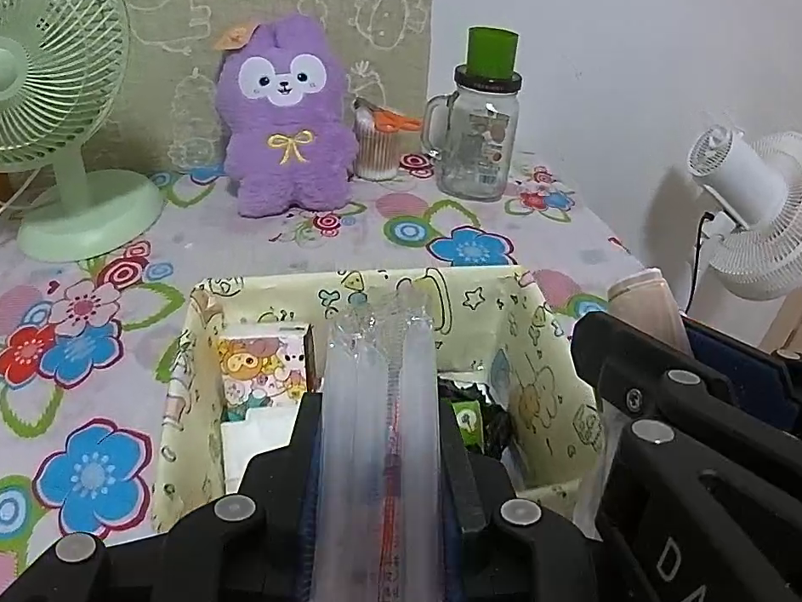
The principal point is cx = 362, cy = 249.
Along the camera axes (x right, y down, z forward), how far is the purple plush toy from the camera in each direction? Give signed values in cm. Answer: (-8.4, -15.9, 50.0)
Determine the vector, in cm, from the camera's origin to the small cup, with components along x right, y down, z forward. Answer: (1.0, -14.6, 57.6)
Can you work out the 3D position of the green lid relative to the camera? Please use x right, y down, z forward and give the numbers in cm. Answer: (12.4, -22.3, 48.5)
